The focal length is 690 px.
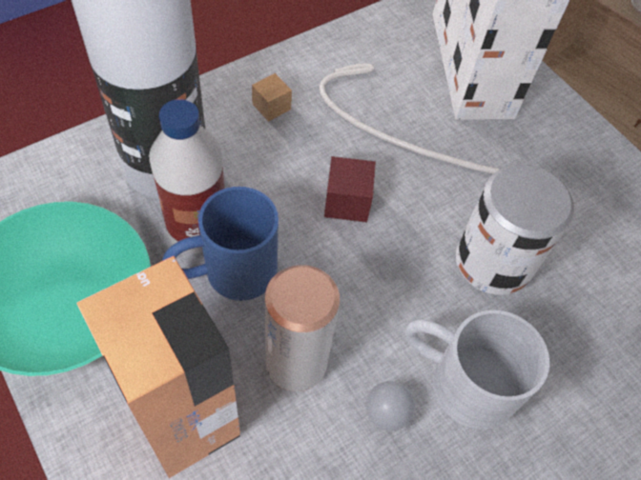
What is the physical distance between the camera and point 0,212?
66.1cm

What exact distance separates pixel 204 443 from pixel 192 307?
6.26 inches

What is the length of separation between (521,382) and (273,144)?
0.340 metres

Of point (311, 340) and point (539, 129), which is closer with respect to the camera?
point (311, 340)

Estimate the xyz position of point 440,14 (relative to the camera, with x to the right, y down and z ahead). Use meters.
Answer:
(0.139, -0.262, 0.809)

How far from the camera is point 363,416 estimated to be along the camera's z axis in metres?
0.581

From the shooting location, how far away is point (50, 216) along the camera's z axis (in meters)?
0.626

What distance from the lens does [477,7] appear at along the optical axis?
676 mm

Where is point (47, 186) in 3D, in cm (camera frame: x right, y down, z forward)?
(-27.3, -5.4, 68.0)

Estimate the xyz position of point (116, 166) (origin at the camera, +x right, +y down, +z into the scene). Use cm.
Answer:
(-20.8, -7.5, 69.8)

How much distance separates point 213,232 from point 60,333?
0.160m

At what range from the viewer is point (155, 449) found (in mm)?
468

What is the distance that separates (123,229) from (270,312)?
0.207 m

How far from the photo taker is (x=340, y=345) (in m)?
0.613

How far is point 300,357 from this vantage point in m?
0.518

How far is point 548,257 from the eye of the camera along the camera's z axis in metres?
0.675

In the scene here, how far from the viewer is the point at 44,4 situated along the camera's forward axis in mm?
1977

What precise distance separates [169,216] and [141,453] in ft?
0.662

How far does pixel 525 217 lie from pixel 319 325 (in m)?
0.201
